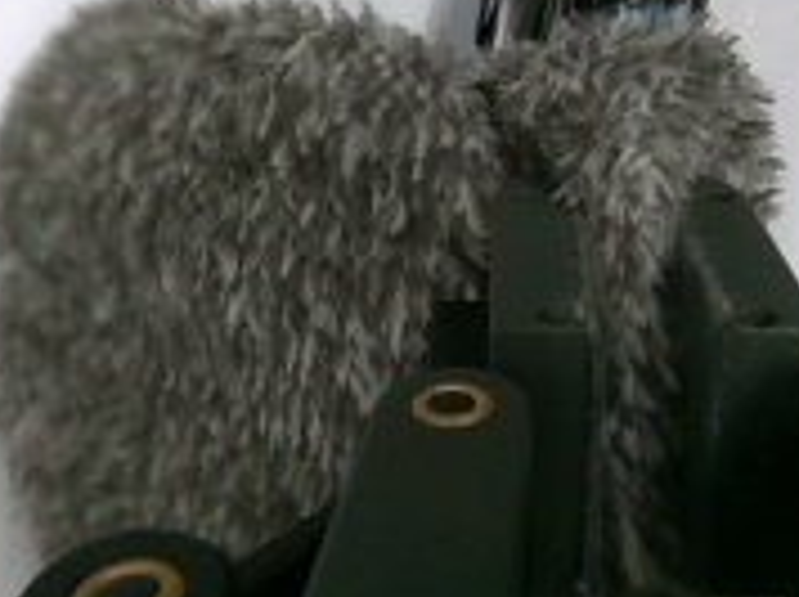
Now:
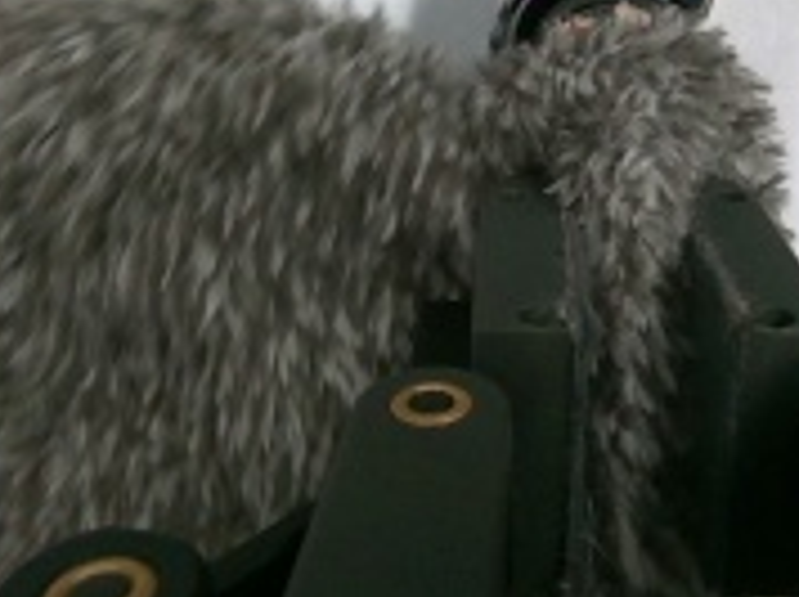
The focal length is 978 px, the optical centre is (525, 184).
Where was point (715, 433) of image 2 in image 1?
on the gripper
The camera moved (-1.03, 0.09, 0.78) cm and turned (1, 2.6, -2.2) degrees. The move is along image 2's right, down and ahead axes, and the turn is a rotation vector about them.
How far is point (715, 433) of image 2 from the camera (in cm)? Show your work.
In image 1: it moves with the camera, so can't triangulate
Depth by eye: about 7.8 cm
